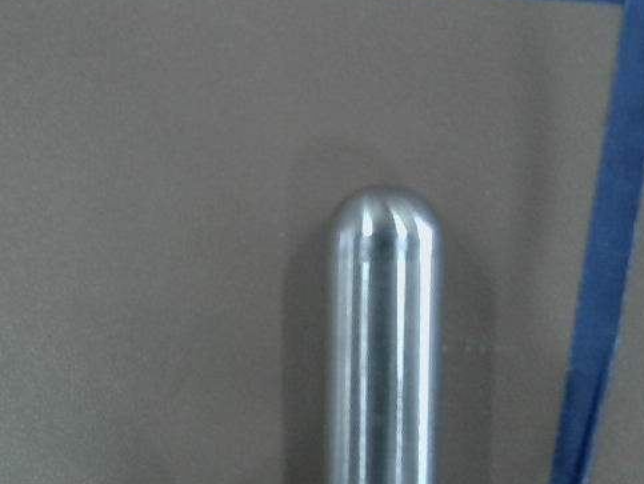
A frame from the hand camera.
In the depth comparison of point <428, 259> and point <270, 422>, the closer one is point <428, 259>.
The distance separating point <378, 10> and point <267, 186> is roughly 0.04 m.
The estimated depth of point <378, 10> from the camera is 0.13 m.
Along the camera's viewing axis, point <267, 186> is 0.14 m out.
The distance from the camera to point <431, 74> is 0.13 m.
The camera is separated from point <638, 375> by 0.14 m.
The estimated depth of point <190, 87> from the camera is 0.14 m.
